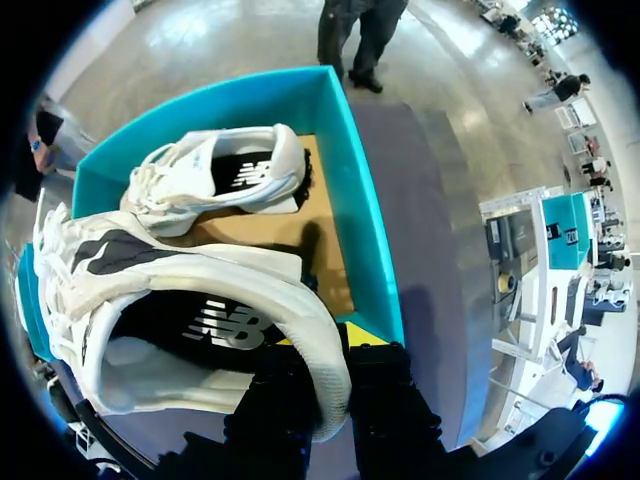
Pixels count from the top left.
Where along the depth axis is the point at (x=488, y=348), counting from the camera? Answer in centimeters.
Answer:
36.7
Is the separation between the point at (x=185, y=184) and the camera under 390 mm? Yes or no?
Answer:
Yes
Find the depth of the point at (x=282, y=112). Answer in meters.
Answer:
0.220
